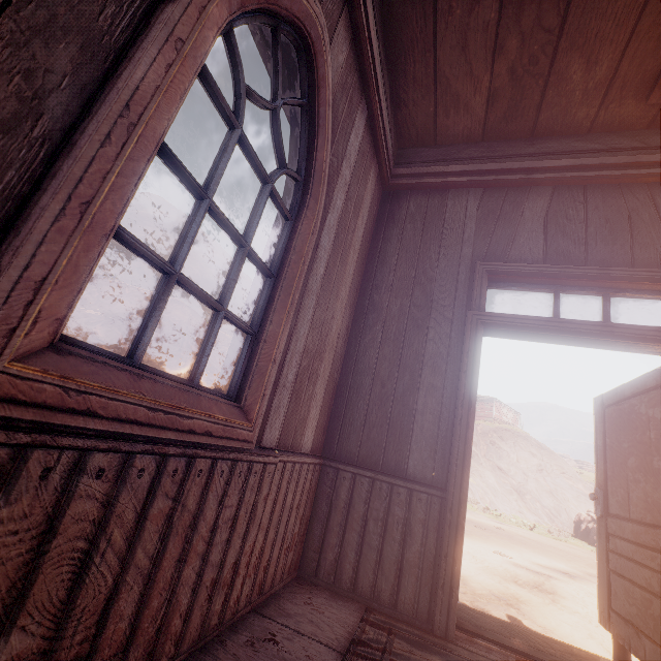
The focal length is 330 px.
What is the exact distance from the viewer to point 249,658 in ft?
4.88

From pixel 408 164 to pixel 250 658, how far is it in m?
4.20

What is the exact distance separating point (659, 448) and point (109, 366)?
372 centimetres

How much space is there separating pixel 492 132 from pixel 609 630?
191 inches

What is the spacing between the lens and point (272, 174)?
1705 millimetres

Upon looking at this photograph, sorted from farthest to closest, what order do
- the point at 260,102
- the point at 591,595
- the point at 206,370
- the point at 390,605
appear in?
the point at 206,370
the point at 591,595
the point at 390,605
the point at 260,102

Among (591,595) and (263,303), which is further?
(591,595)

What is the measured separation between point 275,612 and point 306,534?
0.68 meters

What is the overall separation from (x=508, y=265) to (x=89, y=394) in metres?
3.11

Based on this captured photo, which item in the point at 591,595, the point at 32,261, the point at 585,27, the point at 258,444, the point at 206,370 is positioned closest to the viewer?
the point at 32,261

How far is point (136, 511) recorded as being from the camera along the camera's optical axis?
1.08 metres

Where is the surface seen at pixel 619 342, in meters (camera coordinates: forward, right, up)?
(2.50, 2.18, -0.09)

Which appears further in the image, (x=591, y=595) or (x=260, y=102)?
(x=591, y=595)

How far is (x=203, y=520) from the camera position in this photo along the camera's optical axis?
140cm

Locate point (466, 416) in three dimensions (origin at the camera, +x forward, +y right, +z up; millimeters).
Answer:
(2535, 1042, -662)

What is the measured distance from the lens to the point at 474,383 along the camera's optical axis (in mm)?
2611

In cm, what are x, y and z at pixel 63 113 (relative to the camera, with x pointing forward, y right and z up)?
(80, -64, 52)

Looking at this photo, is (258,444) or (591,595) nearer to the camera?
(258,444)

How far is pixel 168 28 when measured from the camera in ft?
3.08

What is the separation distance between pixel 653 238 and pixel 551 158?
1162 mm

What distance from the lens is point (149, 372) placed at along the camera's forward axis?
43.6 inches

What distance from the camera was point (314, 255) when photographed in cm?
223

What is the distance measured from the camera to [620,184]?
2980 mm
